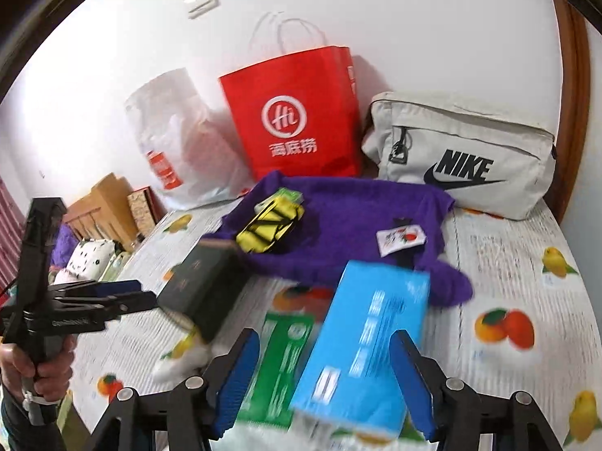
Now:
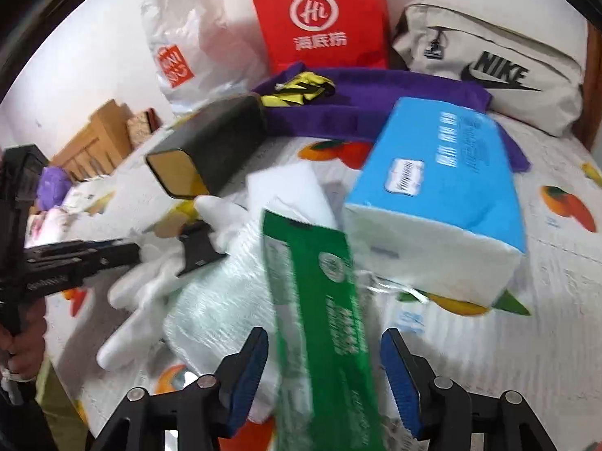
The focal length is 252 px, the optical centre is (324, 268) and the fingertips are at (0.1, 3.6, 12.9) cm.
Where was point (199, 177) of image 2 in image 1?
[198, 327]
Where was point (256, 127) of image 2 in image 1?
[238, 272]
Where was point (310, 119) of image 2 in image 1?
[281, 267]
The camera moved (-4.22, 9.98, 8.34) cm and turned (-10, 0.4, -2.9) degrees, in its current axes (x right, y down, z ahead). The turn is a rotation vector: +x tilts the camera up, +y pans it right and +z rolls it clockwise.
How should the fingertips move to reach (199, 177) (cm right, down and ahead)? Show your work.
In image 1: (198, 327)
Lens distortion: too large to triangulate
Depth ≈ 19.3 cm
Right of the camera ≈ -11.1 cm
Down from the camera ≈ -8.1 cm
Offset = (right, down, depth) - fingertips = (-11.1, -8.1, 19.3) - (0.1, 3.6, 12.9) = (-11.2, -11.7, 6.4) cm
If I closed now, would that point be between the fingertips? no
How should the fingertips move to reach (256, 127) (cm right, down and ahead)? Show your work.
In image 1: (238, 272)
Lens distortion: too large to triangulate
Depth ≈ 23.5 cm
Right of the camera ≈ -7.4 cm
Down from the camera ≈ -15.4 cm
Offset = (right, down, depth) - fingertips = (-7.4, -15.4, 23.5) - (0.1, 3.6, 12.9) = (-7.5, -19.0, 10.6) cm
If I closed now, would that point be between the fingertips? no
